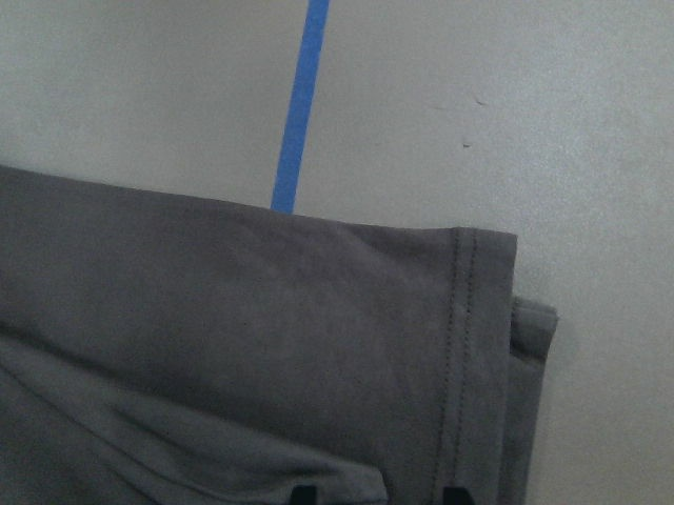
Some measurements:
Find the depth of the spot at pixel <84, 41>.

Approximately 24.4 centimetres

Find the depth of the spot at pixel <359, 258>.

Approximately 19.6 centimetres

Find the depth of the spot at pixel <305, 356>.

Approximately 18.8 centimetres

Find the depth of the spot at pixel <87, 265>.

Approximately 20.7 centimetres

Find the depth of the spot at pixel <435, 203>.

Approximately 20.0 centimetres

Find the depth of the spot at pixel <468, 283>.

Approximately 18.7 centimetres

